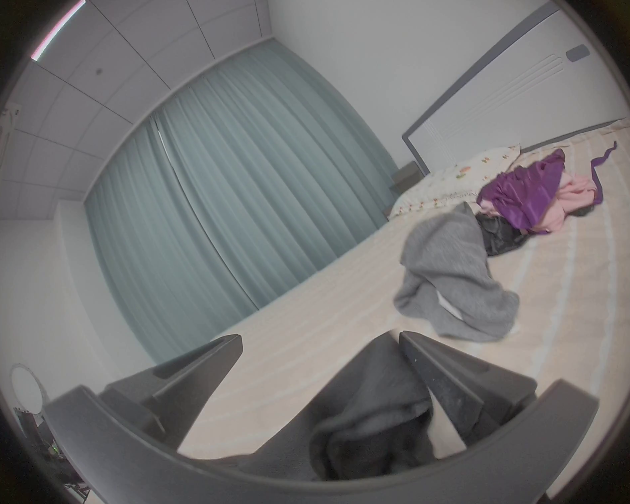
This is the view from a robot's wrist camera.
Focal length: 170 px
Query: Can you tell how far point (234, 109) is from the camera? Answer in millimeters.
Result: Depth: 1227 mm.
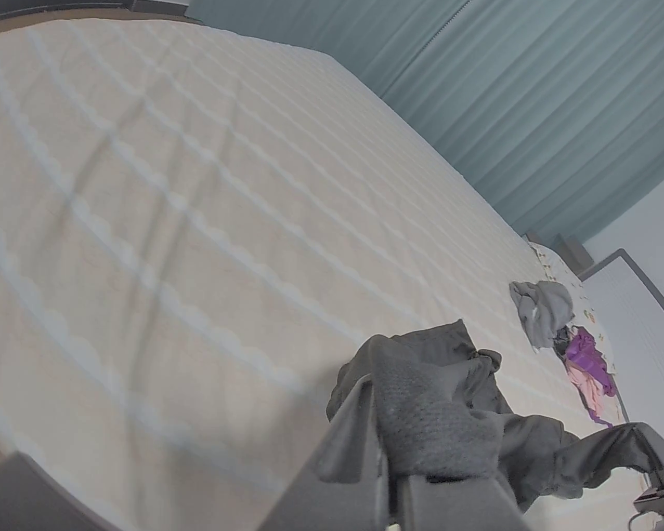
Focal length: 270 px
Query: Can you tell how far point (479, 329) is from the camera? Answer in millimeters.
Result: Depth: 417 mm.
